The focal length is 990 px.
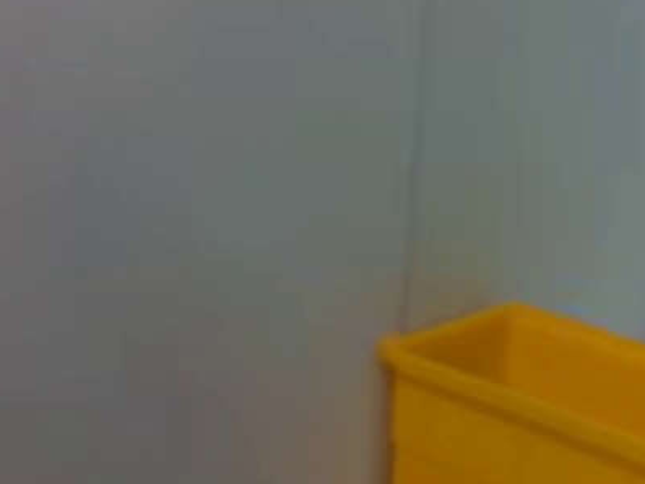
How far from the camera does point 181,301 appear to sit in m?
0.444

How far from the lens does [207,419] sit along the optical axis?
1.549 ft

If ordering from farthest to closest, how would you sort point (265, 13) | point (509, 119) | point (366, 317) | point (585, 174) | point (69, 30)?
1. point (585, 174)
2. point (509, 119)
3. point (366, 317)
4. point (265, 13)
5. point (69, 30)

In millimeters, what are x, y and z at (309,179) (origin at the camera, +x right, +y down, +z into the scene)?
(-6, -31, 491)

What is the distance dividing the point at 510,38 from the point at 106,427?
342 millimetres

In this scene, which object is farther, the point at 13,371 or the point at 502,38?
the point at 502,38

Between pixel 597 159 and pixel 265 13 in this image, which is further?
pixel 597 159

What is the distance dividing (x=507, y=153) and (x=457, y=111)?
7.0 centimetres

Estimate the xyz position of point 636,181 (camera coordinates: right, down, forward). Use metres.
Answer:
(0.257, -0.050, 0.799)

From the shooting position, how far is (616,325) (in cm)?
83.2

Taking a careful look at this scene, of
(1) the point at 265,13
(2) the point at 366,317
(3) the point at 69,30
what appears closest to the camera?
(3) the point at 69,30

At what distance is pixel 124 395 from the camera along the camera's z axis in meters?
0.432

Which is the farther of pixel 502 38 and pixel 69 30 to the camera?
pixel 502 38

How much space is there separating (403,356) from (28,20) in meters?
0.276

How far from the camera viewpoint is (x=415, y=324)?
1.928 ft

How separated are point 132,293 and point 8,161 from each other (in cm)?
8.1

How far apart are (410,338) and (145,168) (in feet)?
0.705

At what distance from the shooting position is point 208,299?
45.6 centimetres

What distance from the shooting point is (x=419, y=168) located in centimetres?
56.0

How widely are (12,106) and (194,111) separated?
8.4cm

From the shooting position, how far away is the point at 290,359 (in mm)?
508

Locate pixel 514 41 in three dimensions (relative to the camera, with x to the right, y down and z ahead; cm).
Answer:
(11.9, -12.5, 61.0)

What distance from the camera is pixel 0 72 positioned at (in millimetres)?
360
